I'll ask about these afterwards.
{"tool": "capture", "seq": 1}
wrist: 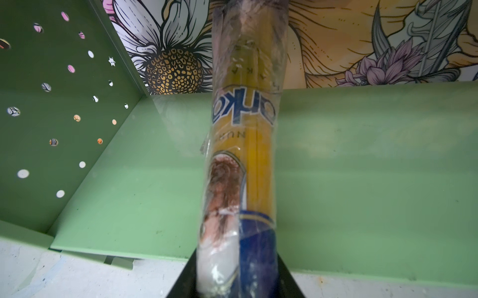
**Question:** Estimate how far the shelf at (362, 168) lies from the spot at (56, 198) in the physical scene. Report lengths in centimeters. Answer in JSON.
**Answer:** {"value_cm": 26}

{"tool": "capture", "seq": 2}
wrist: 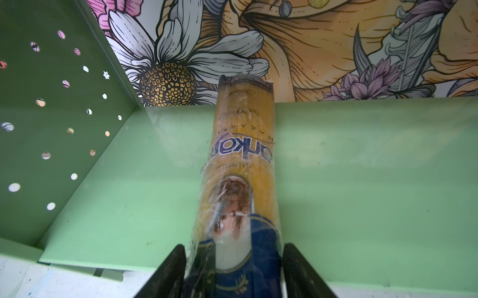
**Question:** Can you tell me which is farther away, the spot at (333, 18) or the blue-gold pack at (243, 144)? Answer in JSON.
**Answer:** {"value": "spot at (333, 18)"}

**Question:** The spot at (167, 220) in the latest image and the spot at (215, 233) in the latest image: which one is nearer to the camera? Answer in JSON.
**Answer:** {"value": "spot at (215, 233) in the latest image"}

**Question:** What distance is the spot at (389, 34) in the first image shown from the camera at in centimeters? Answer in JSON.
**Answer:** {"value_cm": 22}

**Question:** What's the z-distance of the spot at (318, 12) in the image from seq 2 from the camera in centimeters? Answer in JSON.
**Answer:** {"value_cm": 21}

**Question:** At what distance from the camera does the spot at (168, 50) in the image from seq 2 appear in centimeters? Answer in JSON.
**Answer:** {"value_cm": 25}

